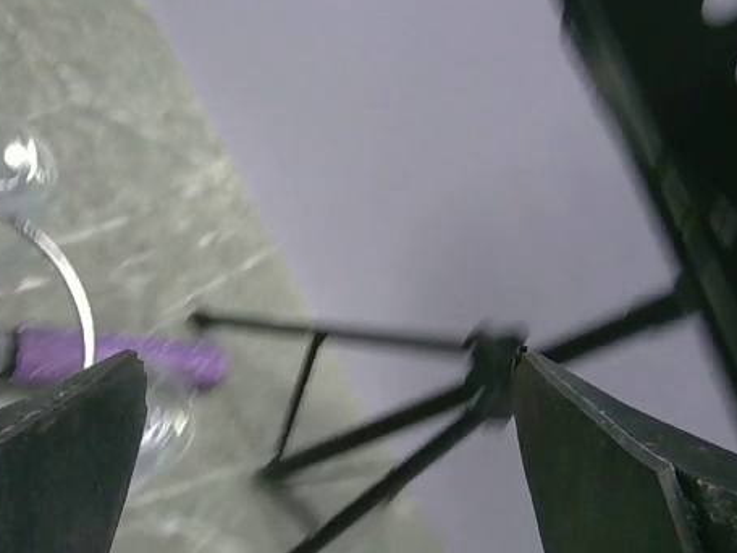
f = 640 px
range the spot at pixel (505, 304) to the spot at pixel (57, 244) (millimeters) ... 415
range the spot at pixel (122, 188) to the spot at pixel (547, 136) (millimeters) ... 410
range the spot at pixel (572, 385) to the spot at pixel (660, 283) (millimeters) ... 470
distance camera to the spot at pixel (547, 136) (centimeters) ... 56.5
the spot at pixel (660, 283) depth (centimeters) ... 54.2
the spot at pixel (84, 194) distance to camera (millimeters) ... 598
